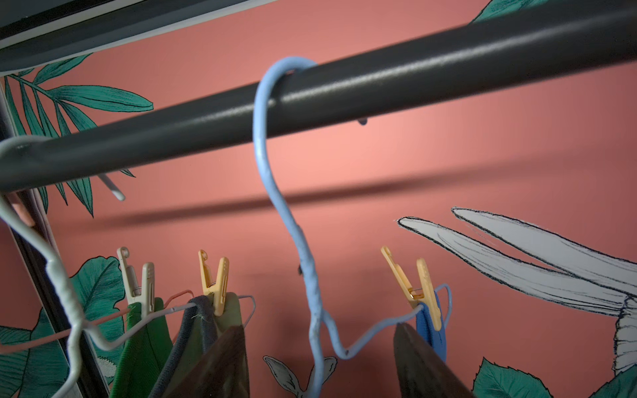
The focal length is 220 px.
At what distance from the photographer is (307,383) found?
0.501 metres

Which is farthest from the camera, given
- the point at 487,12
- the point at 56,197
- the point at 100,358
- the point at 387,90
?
the point at 100,358

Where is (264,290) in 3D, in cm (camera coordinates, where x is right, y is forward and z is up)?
(-10.9, 47.3, -17.0)

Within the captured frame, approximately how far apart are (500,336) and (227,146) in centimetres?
57.2

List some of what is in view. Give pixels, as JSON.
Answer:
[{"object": "tan clothespin", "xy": [430, 297]}, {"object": "blue wire hanger", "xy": [290, 222]}]

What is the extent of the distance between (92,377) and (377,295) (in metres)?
0.711

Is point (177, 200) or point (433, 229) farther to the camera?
point (177, 200)

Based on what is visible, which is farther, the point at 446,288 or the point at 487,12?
the point at 446,288

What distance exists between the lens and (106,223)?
19.17 inches

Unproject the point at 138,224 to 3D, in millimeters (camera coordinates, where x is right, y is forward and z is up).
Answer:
(-380, 479, -40)

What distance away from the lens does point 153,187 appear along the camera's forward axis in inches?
18.13

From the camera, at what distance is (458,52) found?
0.063m

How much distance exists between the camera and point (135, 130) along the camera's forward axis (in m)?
0.092

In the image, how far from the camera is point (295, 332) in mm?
482

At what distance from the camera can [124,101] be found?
433 millimetres

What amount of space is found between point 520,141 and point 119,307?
874 mm

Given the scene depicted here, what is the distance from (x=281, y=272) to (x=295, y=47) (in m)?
0.392

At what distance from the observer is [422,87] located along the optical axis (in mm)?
67
